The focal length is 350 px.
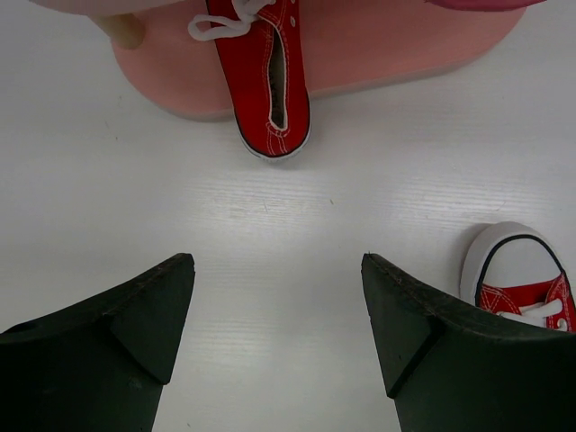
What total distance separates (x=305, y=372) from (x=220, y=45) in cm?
30.5

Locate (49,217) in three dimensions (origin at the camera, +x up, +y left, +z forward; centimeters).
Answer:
(0.4, 25.0, 36.2)

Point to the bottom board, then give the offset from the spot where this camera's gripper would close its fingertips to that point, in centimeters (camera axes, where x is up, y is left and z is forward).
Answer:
(387, 45), offset (17.5, -9.3, 16.7)

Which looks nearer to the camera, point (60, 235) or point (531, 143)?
point (531, 143)

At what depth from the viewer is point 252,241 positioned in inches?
13.65

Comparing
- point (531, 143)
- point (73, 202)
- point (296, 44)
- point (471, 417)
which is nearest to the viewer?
point (471, 417)

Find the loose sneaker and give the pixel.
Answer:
(517,274)

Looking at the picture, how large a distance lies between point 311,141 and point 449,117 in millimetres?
134

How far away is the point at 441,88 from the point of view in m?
0.34

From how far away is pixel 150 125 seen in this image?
35.7 cm

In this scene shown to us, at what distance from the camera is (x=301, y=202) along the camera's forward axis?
1.130 feet

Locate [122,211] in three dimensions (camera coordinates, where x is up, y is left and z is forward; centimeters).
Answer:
(0.9, 17.1, 35.7)

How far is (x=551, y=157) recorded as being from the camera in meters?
0.33

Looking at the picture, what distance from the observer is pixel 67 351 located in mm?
66

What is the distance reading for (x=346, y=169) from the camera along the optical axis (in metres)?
0.34

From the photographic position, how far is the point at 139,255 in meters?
0.35

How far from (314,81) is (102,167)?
0.23m

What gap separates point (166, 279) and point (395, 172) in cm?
27.1

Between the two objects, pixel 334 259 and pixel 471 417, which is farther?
pixel 334 259
